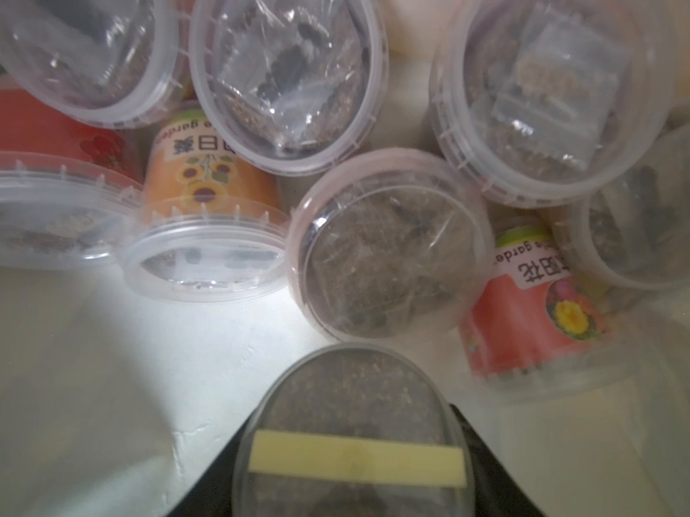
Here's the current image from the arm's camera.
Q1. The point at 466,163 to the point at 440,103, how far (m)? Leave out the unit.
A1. 0.021

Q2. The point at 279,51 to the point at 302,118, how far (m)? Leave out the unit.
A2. 0.022

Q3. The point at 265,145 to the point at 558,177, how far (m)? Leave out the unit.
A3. 0.100

